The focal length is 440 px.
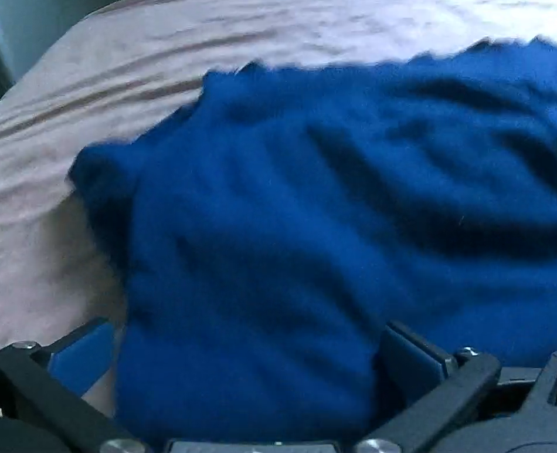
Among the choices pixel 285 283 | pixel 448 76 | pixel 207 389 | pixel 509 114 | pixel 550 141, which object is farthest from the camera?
pixel 448 76

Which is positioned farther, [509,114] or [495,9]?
[495,9]

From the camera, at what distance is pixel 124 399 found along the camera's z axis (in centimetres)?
13.5

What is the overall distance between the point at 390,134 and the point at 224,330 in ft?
0.468

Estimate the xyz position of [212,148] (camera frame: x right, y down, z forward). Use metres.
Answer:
(-0.038, -0.045, 0.247)

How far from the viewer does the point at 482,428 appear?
0.206ft

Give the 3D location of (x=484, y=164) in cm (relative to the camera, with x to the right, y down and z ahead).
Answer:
(10.4, -3.1, 20.2)

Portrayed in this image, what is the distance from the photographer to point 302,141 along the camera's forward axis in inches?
9.55

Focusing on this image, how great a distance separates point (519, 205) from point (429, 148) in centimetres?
5.6

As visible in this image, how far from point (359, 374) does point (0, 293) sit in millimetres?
189

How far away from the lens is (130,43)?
0.462m

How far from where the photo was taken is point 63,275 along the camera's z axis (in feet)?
0.680

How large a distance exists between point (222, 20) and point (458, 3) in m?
0.291

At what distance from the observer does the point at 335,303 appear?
163 mm

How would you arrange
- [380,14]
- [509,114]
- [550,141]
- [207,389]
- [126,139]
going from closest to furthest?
[207,389]
[550,141]
[509,114]
[126,139]
[380,14]

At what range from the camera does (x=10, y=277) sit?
210 millimetres

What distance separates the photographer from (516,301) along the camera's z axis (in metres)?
0.162

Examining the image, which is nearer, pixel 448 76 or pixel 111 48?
pixel 448 76

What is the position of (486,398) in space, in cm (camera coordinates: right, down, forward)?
(4.5, 3.7, 8.1)

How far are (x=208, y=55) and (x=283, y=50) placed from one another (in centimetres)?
7.2

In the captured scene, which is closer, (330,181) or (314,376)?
(314,376)

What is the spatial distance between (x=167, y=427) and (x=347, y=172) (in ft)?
0.484

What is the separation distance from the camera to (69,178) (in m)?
0.247
